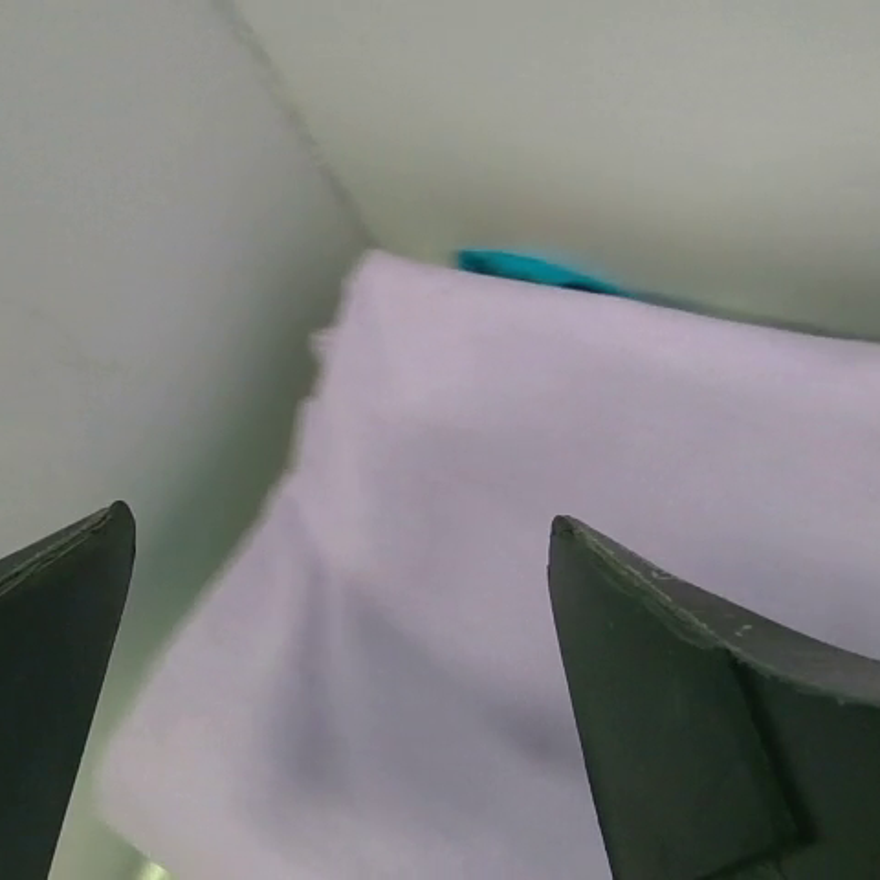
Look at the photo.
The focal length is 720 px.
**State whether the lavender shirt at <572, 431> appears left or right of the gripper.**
right

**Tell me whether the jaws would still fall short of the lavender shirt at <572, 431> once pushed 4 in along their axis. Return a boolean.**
false

